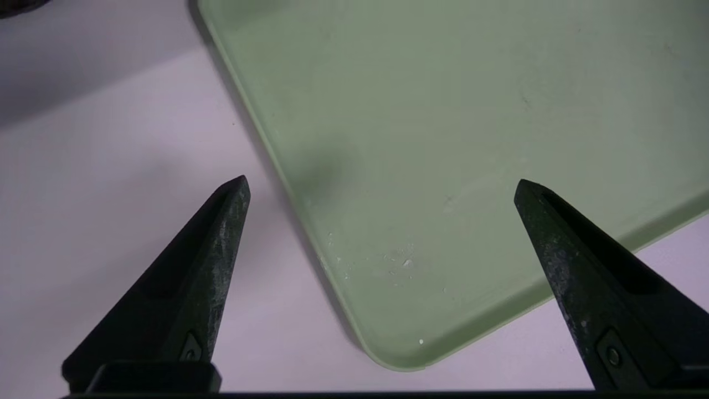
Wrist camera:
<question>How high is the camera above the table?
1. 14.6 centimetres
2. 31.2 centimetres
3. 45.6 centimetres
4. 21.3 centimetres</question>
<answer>4</answer>
